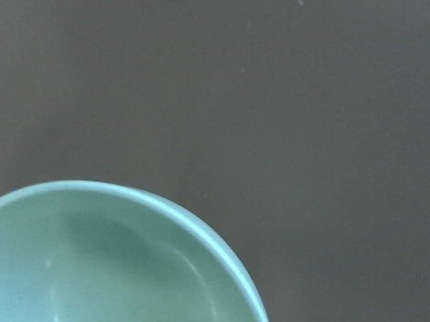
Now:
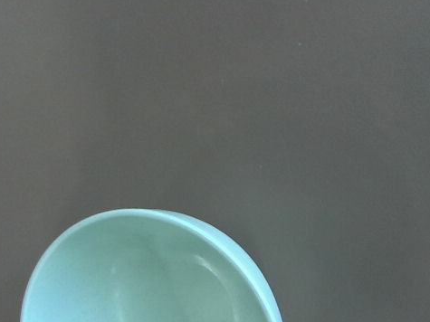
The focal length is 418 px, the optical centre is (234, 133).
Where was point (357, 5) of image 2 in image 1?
[298, 30]
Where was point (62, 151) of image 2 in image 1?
[1, 175]
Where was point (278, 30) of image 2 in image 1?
[218, 53]
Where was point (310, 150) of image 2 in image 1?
[251, 180]
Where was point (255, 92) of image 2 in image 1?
[196, 118]
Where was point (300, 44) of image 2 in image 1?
[241, 69]
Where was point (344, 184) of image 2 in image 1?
[286, 216]
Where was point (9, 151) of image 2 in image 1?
out of view
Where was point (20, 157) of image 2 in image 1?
out of view
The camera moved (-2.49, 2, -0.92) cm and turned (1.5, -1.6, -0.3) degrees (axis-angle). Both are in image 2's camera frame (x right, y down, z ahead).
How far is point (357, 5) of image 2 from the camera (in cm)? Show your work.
Match in image 1: (298, 30)
Lens distortion: small
Corrected for the turn = (298, 30) rotated by (-1.5, 1.6, 0.3) degrees = (310, 41)
Parallax in x = 310 - 357 = -47 px
Pixels from centre = 310 - 234 = 76 px
Depth = (focal length * move right - pixels from centre * move ahead) / parallax = (418 * (-2.49) - 76 * (-0.92)) / (-47) = (-1040.82 - (-69.92)) / (-47) = -970.9 / (-47) = 20.7 cm
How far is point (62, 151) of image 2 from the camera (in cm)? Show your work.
Match in image 1: (1, 175)
Lens distortion: small
Corrected for the turn = (1, 175) rotated by (-1.5, 1.6, 0.3) degrees = (15, 184)
Parallax in x = 15 - 62 = -47 px
Pixels from centre = 15 - 234 = -219 px
Depth = (focal length * move right - pixels from centre * move ahead) / parallax = (418 * (-2.49) - (-219) * (-0.92)) / (-47) = (-1040.82 - 201.48) / (-47) = -1242.3 / (-47) = 26.4 cm
